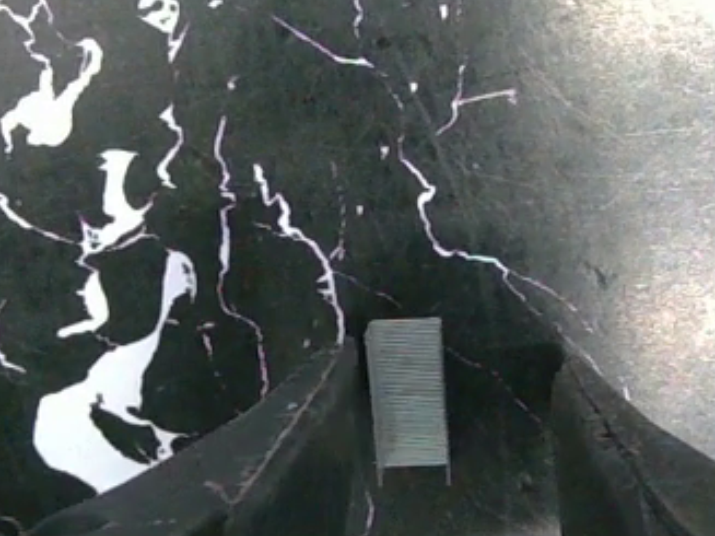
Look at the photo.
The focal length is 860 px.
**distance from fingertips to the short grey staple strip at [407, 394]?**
0.9 centimeters.

